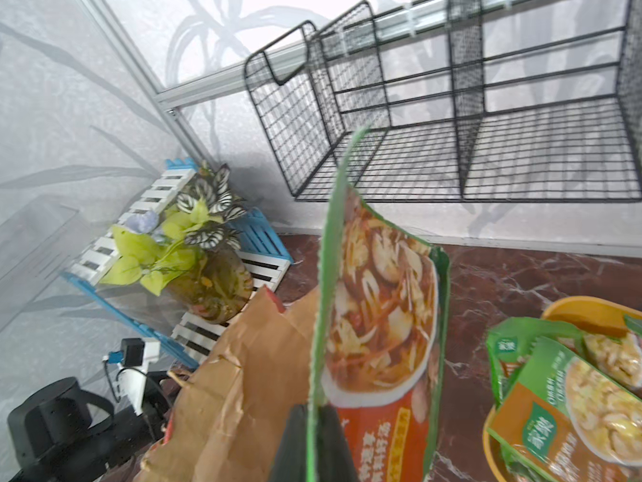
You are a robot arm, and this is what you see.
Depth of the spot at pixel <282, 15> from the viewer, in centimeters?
About 48.0 cm.
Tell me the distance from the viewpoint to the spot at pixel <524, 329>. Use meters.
Approximately 0.408 m.
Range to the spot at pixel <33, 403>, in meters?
It's 0.375 m away.
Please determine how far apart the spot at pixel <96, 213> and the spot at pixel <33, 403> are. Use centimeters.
About 36.3 cm apart.
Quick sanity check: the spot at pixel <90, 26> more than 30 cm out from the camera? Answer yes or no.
yes
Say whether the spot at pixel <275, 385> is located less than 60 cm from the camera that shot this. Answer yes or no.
yes
